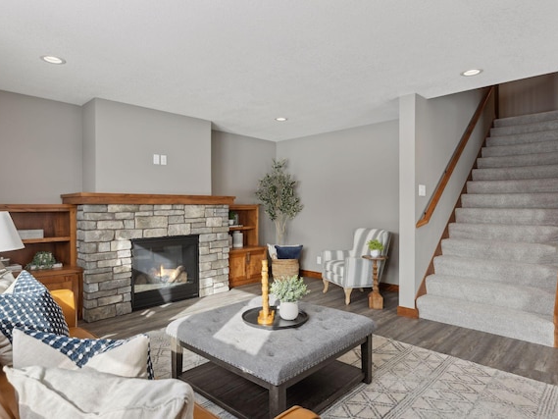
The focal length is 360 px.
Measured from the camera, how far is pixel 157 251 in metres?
4.49

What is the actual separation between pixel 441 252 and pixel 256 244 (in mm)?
2839

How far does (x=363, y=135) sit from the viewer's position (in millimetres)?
5548

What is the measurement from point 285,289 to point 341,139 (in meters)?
3.89

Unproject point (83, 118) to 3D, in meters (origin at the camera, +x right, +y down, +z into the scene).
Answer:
(-2.36, -1.10, 4.31)

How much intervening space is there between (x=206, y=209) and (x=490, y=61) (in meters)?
3.60

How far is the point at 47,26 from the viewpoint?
7.91 feet

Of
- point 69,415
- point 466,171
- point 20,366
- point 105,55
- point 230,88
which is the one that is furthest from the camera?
point 466,171

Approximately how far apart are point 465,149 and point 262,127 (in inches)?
116

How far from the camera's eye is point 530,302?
11.5 ft

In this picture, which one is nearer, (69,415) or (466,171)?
(69,415)

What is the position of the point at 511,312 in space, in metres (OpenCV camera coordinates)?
(2.22, 0.99, 3.50)

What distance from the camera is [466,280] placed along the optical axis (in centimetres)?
407

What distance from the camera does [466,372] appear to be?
8.84ft

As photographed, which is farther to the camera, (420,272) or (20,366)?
(420,272)

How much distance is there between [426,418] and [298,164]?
4792 mm

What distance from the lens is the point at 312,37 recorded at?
2635 millimetres

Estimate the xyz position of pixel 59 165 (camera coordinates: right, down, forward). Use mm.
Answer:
(-2567, -515, 4158)

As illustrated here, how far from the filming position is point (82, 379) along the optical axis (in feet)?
2.70

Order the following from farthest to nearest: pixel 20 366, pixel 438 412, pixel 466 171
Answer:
pixel 466 171, pixel 438 412, pixel 20 366

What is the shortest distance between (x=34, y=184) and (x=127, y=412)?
13.5ft

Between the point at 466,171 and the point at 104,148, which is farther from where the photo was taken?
the point at 466,171

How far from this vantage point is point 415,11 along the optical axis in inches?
90.2
